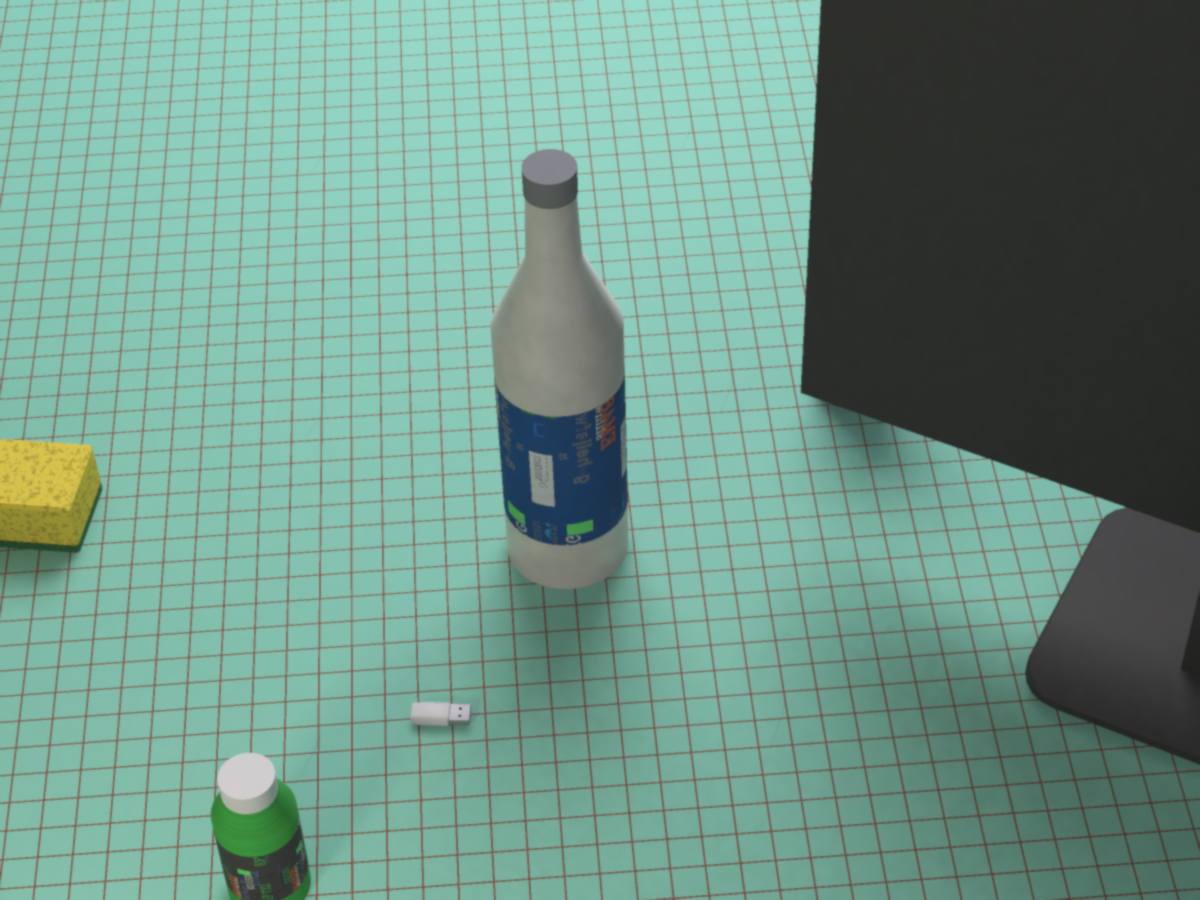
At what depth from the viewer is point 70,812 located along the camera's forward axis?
136.1 cm

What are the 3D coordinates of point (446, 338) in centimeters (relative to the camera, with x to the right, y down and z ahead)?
(-10.4, -7.6, 162.7)

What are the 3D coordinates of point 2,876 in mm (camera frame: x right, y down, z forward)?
(-332, 237, 1332)

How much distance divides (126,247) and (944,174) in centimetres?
67.1

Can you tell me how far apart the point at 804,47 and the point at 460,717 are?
0.691m

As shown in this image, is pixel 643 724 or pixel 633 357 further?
pixel 633 357

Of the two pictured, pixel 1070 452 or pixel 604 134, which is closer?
pixel 1070 452

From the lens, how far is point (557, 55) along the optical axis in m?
1.845

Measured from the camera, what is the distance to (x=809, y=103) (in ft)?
5.894

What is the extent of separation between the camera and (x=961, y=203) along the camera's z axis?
1283 mm

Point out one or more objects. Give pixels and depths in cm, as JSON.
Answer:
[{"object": "USB stick", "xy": [440, 714], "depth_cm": 139.4}]

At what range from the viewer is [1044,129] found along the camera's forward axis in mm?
1223

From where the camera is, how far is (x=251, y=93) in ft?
5.975

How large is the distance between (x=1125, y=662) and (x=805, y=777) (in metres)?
0.205

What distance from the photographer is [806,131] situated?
1773mm

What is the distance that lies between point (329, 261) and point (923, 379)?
1.609ft

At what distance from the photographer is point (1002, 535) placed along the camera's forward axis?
149.1 centimetres

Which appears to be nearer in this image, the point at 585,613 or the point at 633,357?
the point at 585,613
